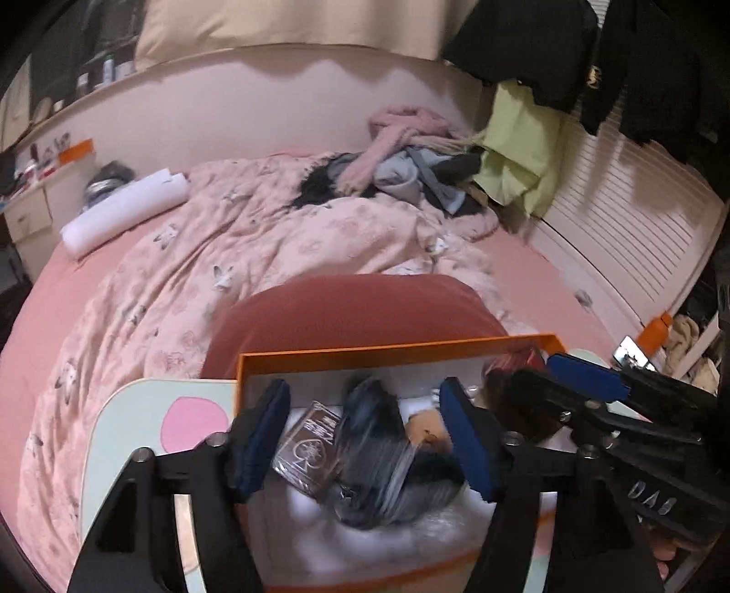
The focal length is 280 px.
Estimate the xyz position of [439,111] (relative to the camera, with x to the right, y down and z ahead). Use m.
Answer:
(0.339, -0.909, 1.022)

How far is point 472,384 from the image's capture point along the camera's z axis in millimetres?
202

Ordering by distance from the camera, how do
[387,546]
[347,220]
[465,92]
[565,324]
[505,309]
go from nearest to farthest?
[387,546]
[347,220]
[505,309]
[565,324]
[465,92]

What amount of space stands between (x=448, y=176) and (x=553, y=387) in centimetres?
80.3

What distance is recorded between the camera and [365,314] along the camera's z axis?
0.843 ft

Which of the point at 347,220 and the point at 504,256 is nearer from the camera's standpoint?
the point at 347,220

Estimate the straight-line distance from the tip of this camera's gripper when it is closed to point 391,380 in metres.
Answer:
0.057

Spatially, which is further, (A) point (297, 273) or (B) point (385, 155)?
(B) point (385, 155)

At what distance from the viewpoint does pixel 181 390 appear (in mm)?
186

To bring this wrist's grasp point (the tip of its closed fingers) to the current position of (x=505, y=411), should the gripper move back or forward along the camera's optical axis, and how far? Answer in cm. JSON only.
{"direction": "forward", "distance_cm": 2.0}

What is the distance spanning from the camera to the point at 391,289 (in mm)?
288

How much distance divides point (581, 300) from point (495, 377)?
79.9 centimetres

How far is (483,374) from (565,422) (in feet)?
0.330

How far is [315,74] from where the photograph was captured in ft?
2.692

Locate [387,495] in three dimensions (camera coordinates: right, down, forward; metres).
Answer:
(0.010, 0.088, 0.112)

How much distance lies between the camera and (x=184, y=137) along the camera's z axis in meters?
0.837

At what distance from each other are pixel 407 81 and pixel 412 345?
1.257 meters

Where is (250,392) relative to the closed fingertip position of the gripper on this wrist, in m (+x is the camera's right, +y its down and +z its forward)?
(-0.067, 0.013, 0.020)

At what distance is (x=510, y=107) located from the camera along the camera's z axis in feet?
2.171

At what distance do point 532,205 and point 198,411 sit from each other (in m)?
1.036

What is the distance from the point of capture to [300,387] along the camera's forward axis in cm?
16.9

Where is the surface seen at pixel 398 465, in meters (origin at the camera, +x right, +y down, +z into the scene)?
(0.016, 0.075, 0.120)

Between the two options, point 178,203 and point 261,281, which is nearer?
point 261,281

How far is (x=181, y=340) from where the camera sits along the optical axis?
358mm

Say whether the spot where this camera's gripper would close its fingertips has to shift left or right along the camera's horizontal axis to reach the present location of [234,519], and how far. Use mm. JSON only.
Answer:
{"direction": "left", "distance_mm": 28}

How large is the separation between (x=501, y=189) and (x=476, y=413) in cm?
100.1

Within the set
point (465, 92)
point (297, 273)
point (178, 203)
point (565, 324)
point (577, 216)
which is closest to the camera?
point (297, 273)
